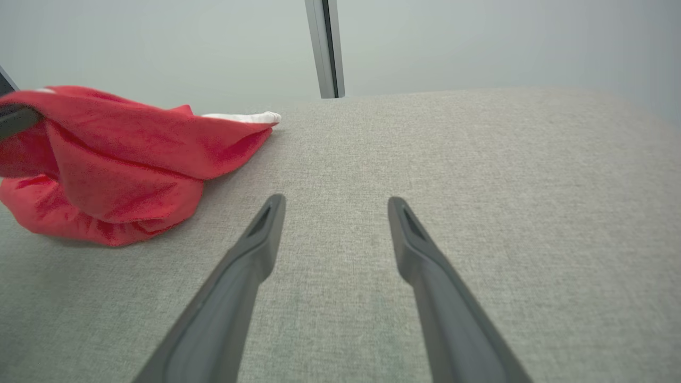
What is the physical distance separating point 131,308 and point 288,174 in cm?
14.1

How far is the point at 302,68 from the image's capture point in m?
0.629

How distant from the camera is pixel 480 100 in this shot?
0.314 metres

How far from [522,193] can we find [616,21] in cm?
60.9

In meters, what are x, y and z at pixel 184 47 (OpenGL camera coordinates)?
(-0.380, 0.348, -0.627)

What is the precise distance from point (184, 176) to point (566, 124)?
35.4 cm

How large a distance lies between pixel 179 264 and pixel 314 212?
98 millimetres

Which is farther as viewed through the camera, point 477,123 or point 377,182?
point 477,123

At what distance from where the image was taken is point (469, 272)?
0.148 m

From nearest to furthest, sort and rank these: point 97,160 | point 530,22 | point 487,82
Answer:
point 97,160
point 530,22
point 487,82

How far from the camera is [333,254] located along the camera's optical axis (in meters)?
0.166

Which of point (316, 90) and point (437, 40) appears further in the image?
point (316, 90)

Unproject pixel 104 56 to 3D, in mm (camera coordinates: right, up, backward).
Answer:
(-626, 354, -664)

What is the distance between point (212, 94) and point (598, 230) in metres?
0.789

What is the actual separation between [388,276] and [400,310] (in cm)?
2.0

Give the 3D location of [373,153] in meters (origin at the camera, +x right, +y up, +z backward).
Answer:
(0.032, 0.033, -0.242)

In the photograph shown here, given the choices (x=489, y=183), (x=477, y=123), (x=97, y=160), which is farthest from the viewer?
(x=477, y=123)

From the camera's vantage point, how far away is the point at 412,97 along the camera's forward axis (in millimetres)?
348

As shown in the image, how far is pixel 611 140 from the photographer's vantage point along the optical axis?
0.749 feet

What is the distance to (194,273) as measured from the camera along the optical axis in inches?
6.59

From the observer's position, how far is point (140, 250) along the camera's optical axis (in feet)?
0.609

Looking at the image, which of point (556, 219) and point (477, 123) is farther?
point (477, 123)

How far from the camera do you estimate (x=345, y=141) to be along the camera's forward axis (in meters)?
0.266
